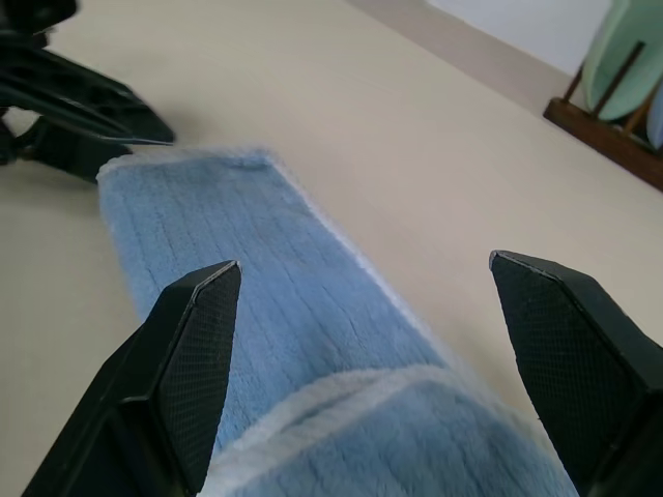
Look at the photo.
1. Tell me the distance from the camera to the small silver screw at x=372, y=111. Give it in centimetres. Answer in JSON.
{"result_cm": null}
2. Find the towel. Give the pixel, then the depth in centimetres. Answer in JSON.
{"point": [259, 281], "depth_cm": 18.9}
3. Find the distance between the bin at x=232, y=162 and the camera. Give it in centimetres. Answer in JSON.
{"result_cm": null}
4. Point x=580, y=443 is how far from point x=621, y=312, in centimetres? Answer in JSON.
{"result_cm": 2.3}
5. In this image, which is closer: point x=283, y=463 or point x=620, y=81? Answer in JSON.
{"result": "point x=283, y=463"}
